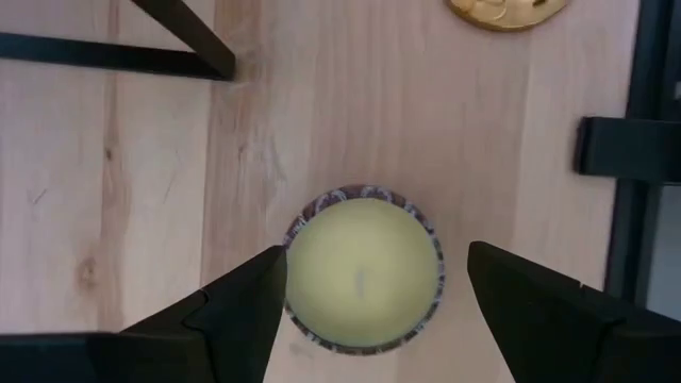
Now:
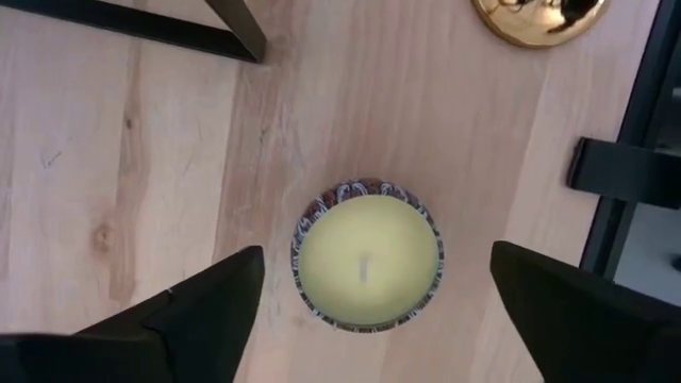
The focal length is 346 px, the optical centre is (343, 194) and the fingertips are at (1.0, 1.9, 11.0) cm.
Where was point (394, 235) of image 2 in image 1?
[385, 239]
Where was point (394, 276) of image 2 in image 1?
[394, 285]
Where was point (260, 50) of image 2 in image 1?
[229, 68]
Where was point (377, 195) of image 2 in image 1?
[356, 198]
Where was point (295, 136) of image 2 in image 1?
[273, 150]
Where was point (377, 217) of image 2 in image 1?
[361, 222]
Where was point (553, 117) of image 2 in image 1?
[547, 99]
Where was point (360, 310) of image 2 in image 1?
[360, 329]
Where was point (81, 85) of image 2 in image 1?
[62, 122]
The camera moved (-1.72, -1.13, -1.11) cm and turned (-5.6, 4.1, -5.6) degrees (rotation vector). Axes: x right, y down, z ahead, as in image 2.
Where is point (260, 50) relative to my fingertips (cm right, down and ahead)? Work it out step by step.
Match in image 1: (229, 68)
Lens distortion: small
Without the rotation = (229, 68) rotated by (5.6, -4.1, 5.6) degrees = (211, 11)
Disparity in x = 211 - 260 = -49 px
Pixels from centre = 211 - 343 = -132 px
Depth = (focal length × move right - pixels from centre × move ahead) / disparity = (346 × (-1.72) - (-132) × (-1.11)) / (-49) = (-595.12 - 146.52) / (-49) = -741.64 / (-49) = 15.1 cm
Right of the camera = (x - centre x) × depth / focal length = (260 - 343) × 15.1 / 346 = -3.6 cm
Down from the camera = (y - centre y) × depth / focal length = (50 - 194) × 15.1 / 346 = -6.3 cm
From the fingertips = (right, down, depth) - fingertips = (-3.6, -6.3, 15.1) - (1.0, 1.9, 11.0) = (-4.6, -8.2, 4.1) cm
Is that point where the fingertips would close? no
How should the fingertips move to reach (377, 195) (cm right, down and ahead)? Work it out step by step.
Match in image 1: (356, 198)
Lens distortion: small
Without the rotation = (356, 198) rotated by (5.6, -4.1, 5.6) degrees = (332, 164)
Disparity in x = 332 - 377 = -45 px
Pixels from centre = 332 - 343 = -11 px
Depth = (focal length × move right - pixels from centre × move ahead) / disparity = (346 × (-1.72) - (-11) × (-1.11)) / (-45) = (-595.12 - 12.21) / (-45) = -607.33 / (-45) = 13.5 cm
Right of the camera = (x - centre x) × depth / focal length = (377 - 343) × 13.5 / 346 = 1.3 cm
Down from the camera = (y - centre y) × depth / focal length = (195 - 194) × 13.5 / 346 = 0.0 cm
From the fingertips = (right, down, depth) - fingertips = (1.3, 0.0, 13.5) - (1.0, 1.9, 11.0) = (0.3, -1.9, 2.5) cm
Is that point where the fingertips would close? no
